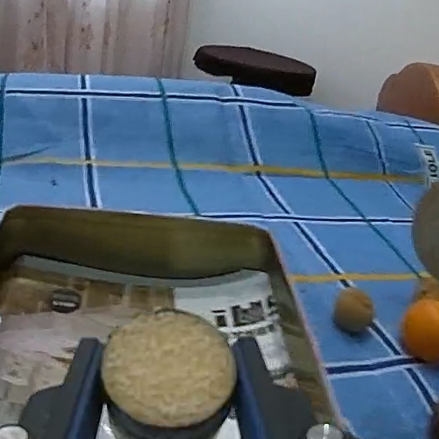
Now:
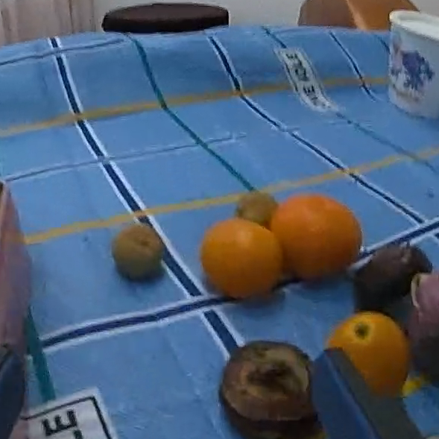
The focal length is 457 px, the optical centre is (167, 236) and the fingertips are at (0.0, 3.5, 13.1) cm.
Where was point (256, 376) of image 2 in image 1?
out of view
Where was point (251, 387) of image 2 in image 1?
out of view
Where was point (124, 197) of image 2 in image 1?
[322, 258]
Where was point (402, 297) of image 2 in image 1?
out of view
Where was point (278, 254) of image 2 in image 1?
out of view
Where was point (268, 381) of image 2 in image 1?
out of view
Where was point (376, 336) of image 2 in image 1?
out of view
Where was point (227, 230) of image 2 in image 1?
[424, 306]
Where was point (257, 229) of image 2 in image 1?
out of view
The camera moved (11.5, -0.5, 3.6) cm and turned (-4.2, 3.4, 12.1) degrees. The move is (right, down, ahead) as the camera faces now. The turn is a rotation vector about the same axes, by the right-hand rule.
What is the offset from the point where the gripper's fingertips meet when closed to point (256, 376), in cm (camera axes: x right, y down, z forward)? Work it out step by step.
In image 1: out of view, so can't triangulate
Depth by eye ≈ 14.8 cm
Right of the camera ≈ 3.0 cm
Down from the camera ≈ 4.7 cm
From the fingertips = (right, down, depth) − fingertips = (3.0, 4.7, 14.8) − (0.0, 3.5, 13.1) = (3.0, 1.2, 1.7) cm
Between the fingers? maybe
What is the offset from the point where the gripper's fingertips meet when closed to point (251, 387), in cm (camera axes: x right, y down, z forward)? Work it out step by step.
In image 1: out of view, so can't triangulate
Depth by eye ≈ 14.7 cm
Right of the camera ≈ 2.9 cm
Down from the camera ≈ 5.1 cm
From the fingertips = (right, down, depth) − fingertips = (2.9, 5.1, 14.7) − (0.0, 3.5, 13.1) = (2.9, 1.6, 1.6) cm
Between the fingers? no
